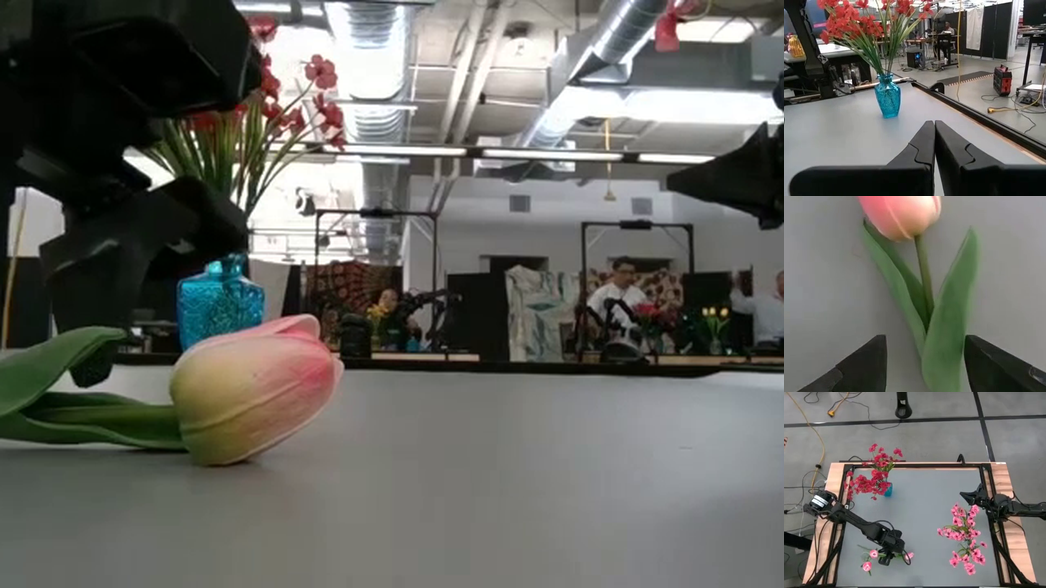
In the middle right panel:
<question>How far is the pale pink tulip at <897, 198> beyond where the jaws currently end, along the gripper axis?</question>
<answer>1.3 centimetres</answer>
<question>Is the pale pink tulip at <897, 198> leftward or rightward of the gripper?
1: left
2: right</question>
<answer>1</answer>
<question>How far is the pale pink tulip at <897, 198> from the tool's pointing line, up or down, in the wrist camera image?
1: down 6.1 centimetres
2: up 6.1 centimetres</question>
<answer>2</answer>
